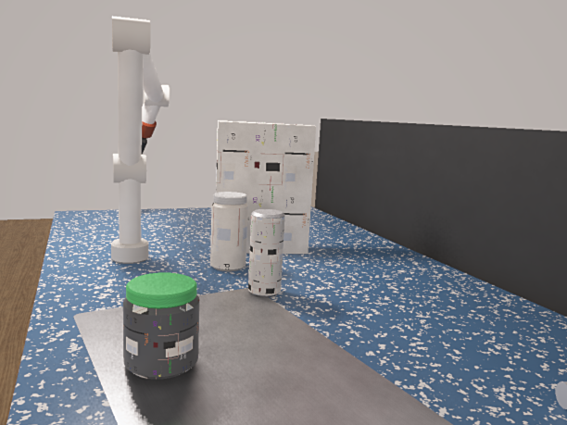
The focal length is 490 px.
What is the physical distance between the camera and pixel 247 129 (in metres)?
0.96

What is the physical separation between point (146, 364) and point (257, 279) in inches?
10.96

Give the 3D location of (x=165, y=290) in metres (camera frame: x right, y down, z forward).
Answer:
(-0.126, 0.082, 0.514)

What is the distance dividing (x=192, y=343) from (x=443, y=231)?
2.279 feet

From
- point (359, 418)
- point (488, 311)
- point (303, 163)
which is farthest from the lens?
point (303, 163)

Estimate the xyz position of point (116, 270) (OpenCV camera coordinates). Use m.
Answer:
(-0.296, 0.103, 0.856)

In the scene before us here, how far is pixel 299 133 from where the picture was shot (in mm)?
974

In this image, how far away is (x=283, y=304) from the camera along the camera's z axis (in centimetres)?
74.7

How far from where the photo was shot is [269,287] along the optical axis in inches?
30.04

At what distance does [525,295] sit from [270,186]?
1.676ft

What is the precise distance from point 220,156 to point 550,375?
655 millimetres

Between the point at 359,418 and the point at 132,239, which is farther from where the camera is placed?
the point at 132,239

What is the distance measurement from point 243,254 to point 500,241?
47.9cm

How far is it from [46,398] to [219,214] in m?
0.45

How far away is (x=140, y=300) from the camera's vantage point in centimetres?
50.1

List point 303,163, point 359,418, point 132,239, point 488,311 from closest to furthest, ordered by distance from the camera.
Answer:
point 359,418
point 488,311
point 132,239
point 303,163

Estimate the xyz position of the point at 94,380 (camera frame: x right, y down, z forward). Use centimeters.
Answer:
(-20.0, 17.7, 51.0)

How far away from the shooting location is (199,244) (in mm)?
1053

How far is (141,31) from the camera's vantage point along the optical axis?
2.472 ft

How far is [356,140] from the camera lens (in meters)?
1.37

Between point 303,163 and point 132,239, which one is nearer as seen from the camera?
point 132,239

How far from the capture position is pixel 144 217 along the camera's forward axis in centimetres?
129.3
